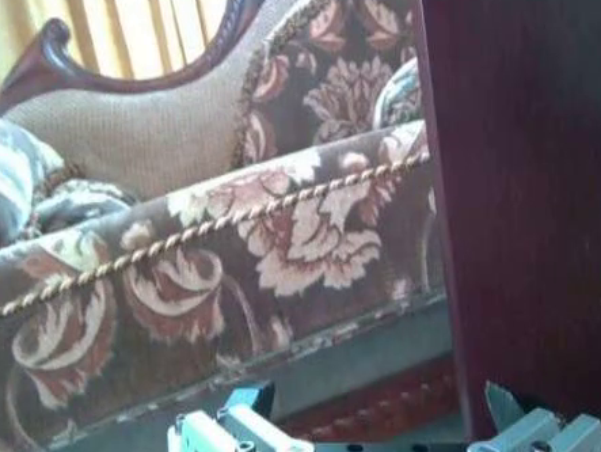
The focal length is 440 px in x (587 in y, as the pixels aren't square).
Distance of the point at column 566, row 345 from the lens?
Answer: about 38.2 centimeters
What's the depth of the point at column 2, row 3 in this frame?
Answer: about 209.5 centimeters
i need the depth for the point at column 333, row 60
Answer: about 126.8 centimeters
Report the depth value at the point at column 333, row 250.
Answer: about 65.3 centimeters
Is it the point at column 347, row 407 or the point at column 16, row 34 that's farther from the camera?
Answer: the point at column 16, row 34
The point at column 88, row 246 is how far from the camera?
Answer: about 66.5 centimeters
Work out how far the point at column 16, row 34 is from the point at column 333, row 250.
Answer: about 206.1 centimeters
